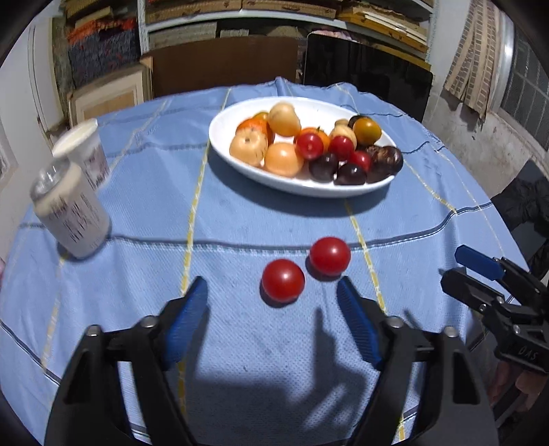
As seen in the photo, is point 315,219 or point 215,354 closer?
point 215,354

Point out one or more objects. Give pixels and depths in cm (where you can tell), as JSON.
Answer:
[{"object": "drink can", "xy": [70, 209]}, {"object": "blue tablecloth", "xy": [240, 219], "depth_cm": 19.4}, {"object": "white paper cup", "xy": [84, 149]}, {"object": "plate", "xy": [223, 126], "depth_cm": 26.0}]

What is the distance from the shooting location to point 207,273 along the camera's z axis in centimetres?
15.9

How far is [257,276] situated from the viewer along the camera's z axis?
161 mm

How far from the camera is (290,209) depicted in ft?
0.675

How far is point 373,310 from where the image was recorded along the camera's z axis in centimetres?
8.1

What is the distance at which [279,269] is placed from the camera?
0.453 feet

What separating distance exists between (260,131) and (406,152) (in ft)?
0.936

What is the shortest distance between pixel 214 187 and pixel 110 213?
0.129 m

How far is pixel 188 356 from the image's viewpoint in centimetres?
11.9

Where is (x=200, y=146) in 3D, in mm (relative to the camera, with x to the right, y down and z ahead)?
(-101, -113, 274)

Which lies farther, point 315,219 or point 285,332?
point 315,219

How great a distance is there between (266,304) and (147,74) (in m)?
1.281

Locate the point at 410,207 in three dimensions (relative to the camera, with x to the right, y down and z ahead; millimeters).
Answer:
(176, -24, 224)

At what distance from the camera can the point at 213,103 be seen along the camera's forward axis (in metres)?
0.387

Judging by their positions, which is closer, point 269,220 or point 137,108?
point 269,220

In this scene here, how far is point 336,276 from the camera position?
0.164 m
